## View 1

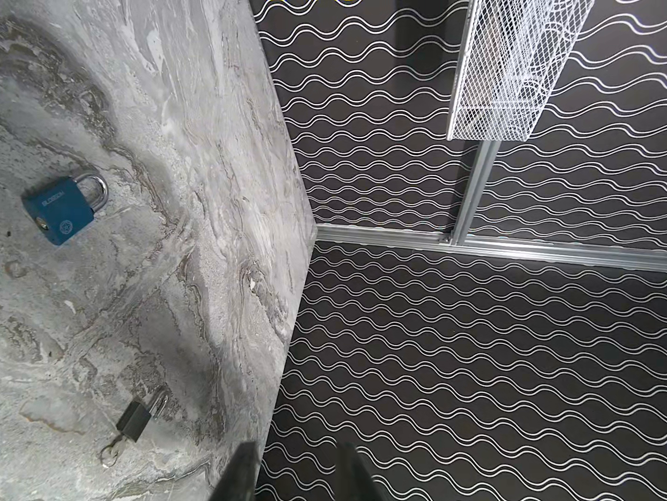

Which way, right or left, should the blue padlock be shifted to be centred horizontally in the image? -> right
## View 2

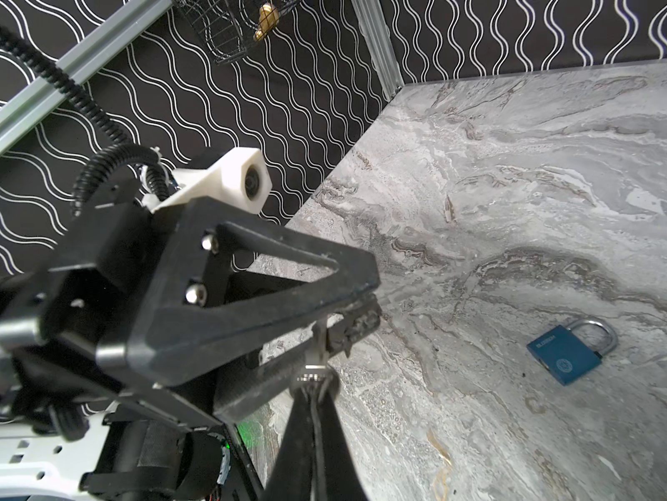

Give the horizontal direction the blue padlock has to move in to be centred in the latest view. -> left
